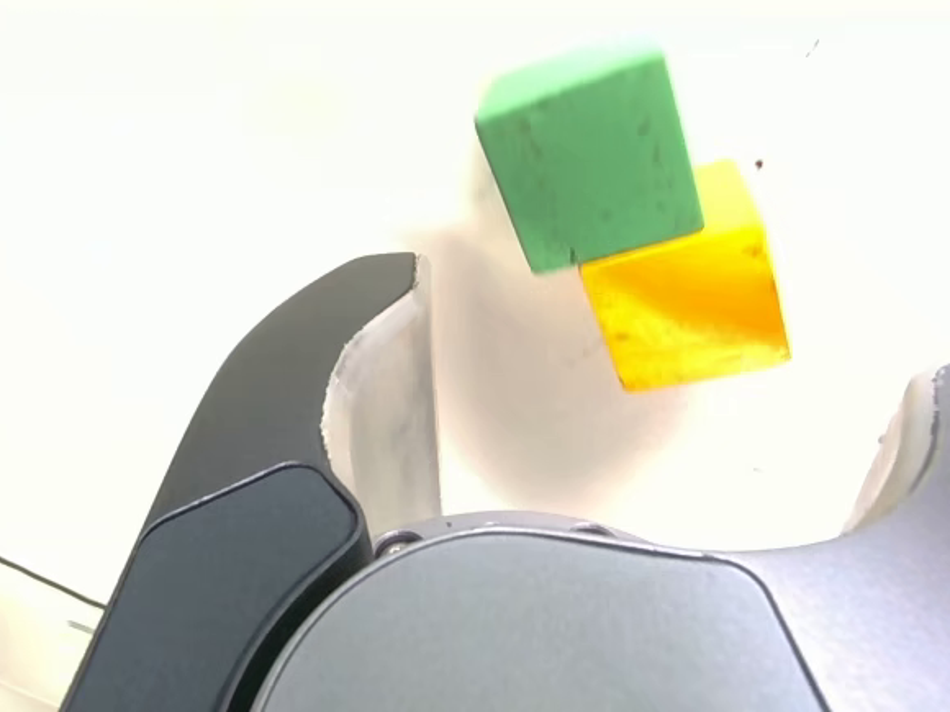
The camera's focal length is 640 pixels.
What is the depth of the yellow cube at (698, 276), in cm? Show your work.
Real size ≈ 4.0 cm
Opposite edges: (593, 307), (771, 256)
Size in pixels = sqrt((771 - 593)^2 + (307 - 256)^2) = 185 px
Distance from the camera = focal length * real size / size in pixels = 640 * 4.0 / 185 = 13.8 cm
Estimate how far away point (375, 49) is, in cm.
17.1
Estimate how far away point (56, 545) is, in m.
0.354
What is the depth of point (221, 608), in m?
0.062
